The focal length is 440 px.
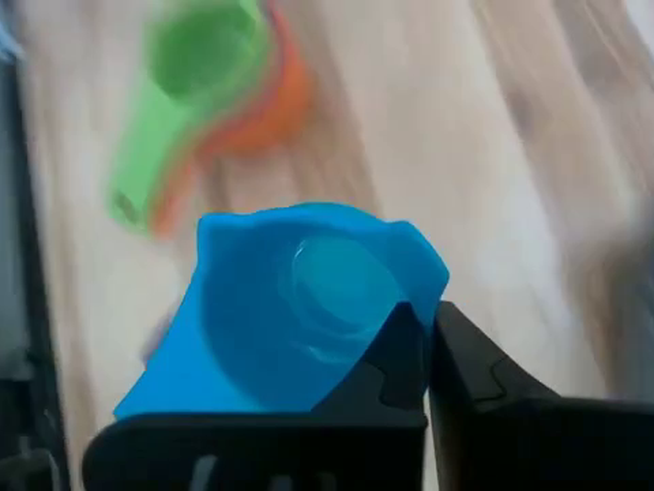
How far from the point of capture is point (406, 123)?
26.2 cm

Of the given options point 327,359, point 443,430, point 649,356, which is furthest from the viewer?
point 649,356

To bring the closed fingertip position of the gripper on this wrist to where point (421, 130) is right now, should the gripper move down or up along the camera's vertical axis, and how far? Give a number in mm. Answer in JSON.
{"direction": "up", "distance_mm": 88}

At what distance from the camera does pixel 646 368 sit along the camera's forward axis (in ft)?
0.666

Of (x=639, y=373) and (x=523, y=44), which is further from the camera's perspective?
(x=523, y=44)

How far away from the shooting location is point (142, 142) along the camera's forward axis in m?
0.239

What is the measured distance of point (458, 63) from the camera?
0.846ft

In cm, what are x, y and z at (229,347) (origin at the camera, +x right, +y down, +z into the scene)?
(-2.6, 2.8, 12.4)

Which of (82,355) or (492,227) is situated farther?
(82,355)

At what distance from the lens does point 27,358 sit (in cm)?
31.2

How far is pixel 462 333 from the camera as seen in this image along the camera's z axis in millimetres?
84

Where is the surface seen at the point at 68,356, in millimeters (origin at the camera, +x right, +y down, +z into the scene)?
(-168, 73, 306)

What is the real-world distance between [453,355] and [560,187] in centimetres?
19.5

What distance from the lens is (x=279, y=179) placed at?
0.281 metres

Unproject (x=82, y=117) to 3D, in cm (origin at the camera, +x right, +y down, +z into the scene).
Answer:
(-17.4, -9.2, 33.6)

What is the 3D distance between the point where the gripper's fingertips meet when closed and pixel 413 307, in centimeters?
0.9

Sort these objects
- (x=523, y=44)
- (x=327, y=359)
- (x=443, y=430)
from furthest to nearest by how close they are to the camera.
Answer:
(x=523, y=44) > (x=327, y=359) > (x=443, y=430)

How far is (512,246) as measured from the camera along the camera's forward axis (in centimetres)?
23.2

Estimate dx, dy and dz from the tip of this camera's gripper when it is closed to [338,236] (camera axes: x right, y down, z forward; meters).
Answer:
(-0.018, -0.022, 0.017)

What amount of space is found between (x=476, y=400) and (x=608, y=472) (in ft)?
0.090

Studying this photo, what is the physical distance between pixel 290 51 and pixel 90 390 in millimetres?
251

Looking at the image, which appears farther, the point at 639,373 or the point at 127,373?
the point at 127,373

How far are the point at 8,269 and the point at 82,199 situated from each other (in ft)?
0.242

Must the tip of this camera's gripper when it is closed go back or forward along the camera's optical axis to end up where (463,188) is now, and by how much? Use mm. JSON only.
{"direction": "forward", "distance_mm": 138}

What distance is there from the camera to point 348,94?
0.276 m

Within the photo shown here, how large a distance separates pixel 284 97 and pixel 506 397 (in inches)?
9.34

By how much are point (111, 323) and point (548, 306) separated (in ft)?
0.880
